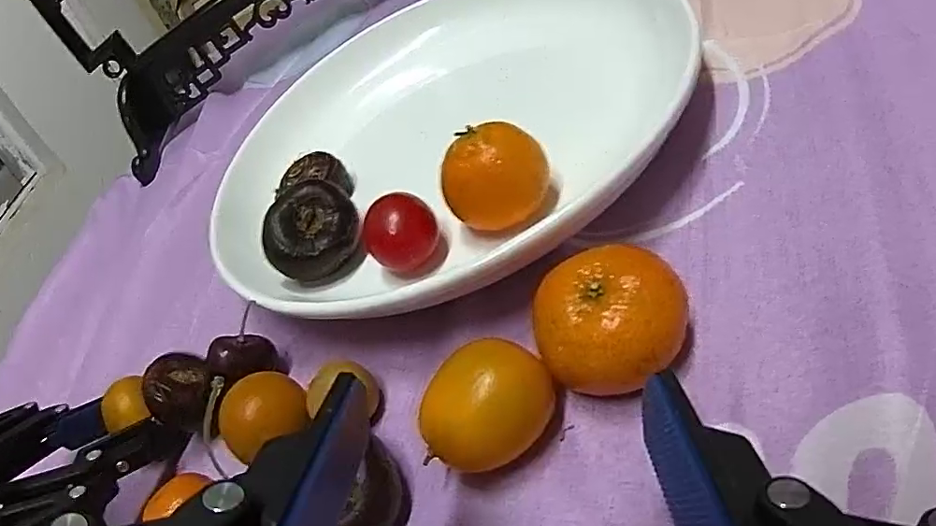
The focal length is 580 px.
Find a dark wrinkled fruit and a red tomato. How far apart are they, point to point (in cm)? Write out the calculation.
Dark wrinkled fruit: pixel (311, 228), depth ≈ 23.2 cm
Red tomato: pixel (400, 232), depth ≈ 21.0 cm
Gap in the image plane ≈ 4.3 cm
Depth gap = 23.2 - 21.0 = 2.2 cm
Total distance = √(gap in the image plane² + depth gap²) = √(4.3² + 2.2²) = 4.8 cm
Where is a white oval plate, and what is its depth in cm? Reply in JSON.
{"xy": [582, 55], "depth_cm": 29.0}
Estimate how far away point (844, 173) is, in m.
0.18
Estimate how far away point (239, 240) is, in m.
0.26
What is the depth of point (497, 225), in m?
0.21
